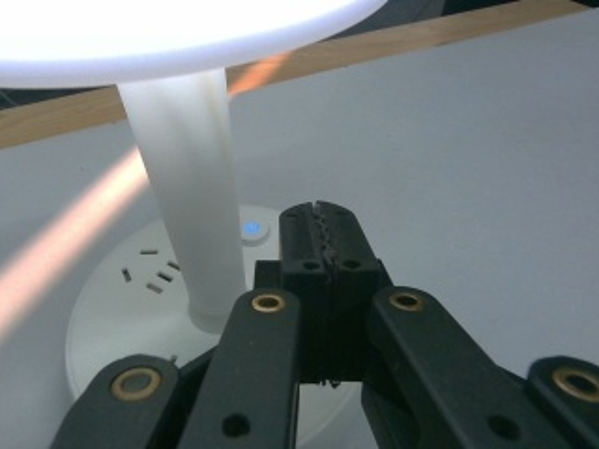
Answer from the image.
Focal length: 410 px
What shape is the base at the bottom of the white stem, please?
Round, like a disc.
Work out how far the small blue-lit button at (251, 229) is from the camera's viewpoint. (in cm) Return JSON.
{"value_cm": 17.7}
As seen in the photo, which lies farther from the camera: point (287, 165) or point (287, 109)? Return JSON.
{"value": "point (287, 109)"}
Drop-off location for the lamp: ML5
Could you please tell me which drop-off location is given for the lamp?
The drop-off location given for the lamp is ML5.
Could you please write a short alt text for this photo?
A black robotic gripper reaches toward a blue-lit button on a glowing white lamp.
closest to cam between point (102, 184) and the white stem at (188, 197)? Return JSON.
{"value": "white stem at (188, 197)"}
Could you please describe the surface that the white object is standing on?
It is standing on a plain, light grey surface with a wooden strip along its far edge.
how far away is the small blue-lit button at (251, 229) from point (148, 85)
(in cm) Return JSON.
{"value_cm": 10.4}
